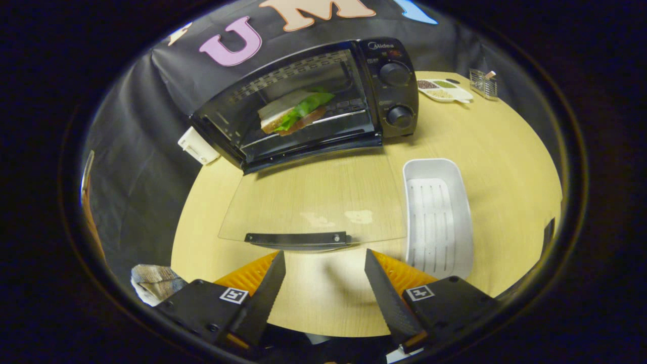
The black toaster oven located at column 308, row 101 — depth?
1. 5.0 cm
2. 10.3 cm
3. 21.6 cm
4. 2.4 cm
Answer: 3
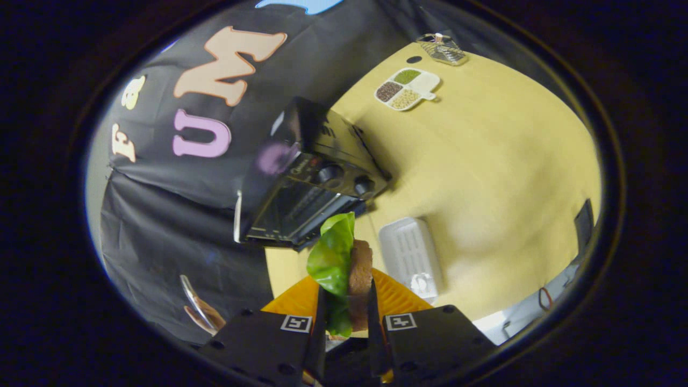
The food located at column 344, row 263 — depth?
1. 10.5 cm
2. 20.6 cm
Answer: 1
